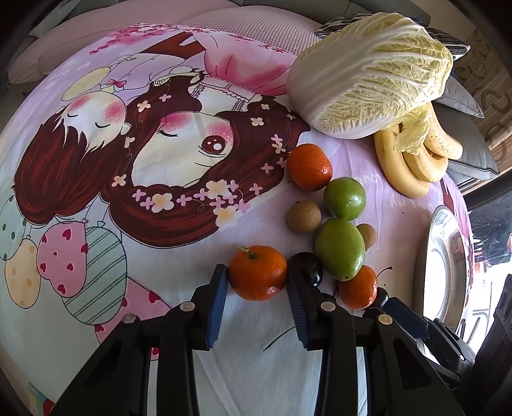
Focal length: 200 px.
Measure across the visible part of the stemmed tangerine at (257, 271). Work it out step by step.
Real span ≈ 3.5 cm
Edge pixels: (257, 245), (257, 301)
Span in the image = 301 - 245 = 56 px
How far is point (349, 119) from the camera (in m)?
0.148
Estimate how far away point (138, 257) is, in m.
0.115
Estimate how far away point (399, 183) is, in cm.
19.9
